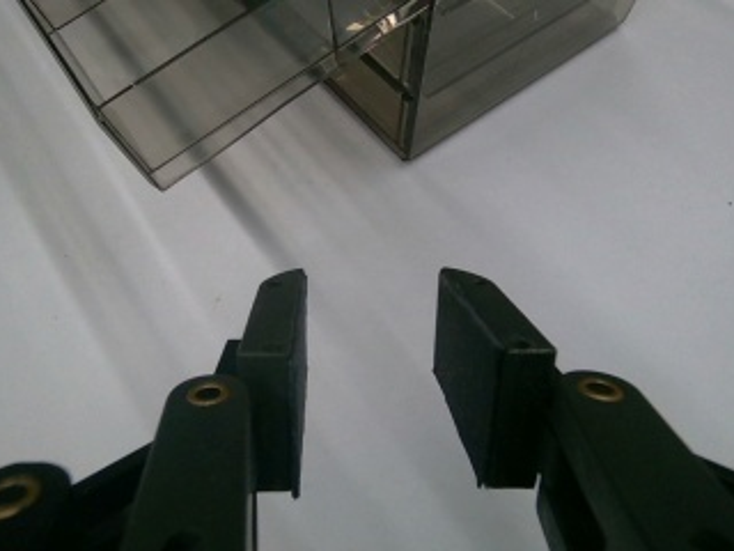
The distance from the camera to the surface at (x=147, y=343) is 0.176 meters.
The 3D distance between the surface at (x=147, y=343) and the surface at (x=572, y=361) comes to 0.152 meters.
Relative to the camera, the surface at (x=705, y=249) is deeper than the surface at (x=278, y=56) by 0.071 meters.
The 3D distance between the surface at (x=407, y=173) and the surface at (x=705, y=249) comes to 0.118 meters.
